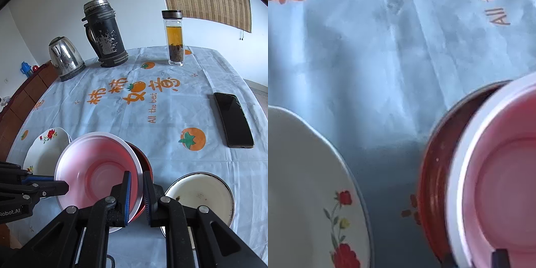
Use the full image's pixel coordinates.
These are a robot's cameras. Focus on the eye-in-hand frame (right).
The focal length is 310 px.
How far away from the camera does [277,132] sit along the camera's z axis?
0.183m

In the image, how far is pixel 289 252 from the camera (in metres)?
0.180

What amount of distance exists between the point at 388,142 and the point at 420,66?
64 mm

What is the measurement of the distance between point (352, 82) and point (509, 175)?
0.136m

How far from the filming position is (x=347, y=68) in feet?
0.774

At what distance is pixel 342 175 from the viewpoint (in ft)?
0.547

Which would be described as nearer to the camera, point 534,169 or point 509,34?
point 534,169

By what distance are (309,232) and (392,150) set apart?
0.256 ft

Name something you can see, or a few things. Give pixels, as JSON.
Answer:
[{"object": "red bowl", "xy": [442, 160]}]

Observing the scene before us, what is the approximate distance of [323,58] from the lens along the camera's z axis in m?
0.240

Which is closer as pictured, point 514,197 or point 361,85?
point 514,197

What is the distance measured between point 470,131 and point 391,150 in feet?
0.364

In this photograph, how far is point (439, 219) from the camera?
0.137m

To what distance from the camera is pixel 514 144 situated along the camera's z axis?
0.511 feet

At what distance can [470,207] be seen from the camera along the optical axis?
0.478 feet

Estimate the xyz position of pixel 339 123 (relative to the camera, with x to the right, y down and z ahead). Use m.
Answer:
(-0.046, -0.008, 0.222)

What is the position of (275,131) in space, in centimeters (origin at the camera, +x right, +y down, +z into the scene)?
(-7.9, -0.4, 18.3)

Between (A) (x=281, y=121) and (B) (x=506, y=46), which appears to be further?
(B) (x=506, y=46)
